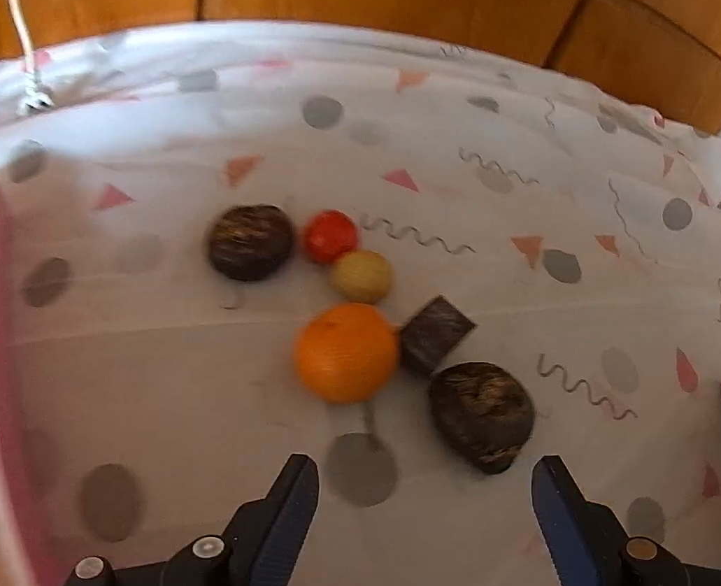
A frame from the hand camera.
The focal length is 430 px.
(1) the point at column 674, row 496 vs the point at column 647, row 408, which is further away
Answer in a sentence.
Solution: It would be the point at column 647, row 408.
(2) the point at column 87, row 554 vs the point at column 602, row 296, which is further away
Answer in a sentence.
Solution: It would be the point at column 602, row 296.
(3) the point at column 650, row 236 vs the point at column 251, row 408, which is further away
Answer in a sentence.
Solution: It would be the point at column 650, row 236.
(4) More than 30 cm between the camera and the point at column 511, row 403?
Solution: No.
